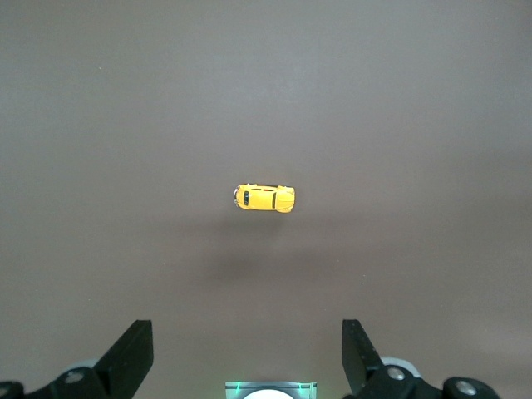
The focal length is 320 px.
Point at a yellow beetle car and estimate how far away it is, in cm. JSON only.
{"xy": [252, 197], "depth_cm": 56.9}
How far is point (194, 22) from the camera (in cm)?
54.2
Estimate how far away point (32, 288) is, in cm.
64.5
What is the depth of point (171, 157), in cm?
58.9
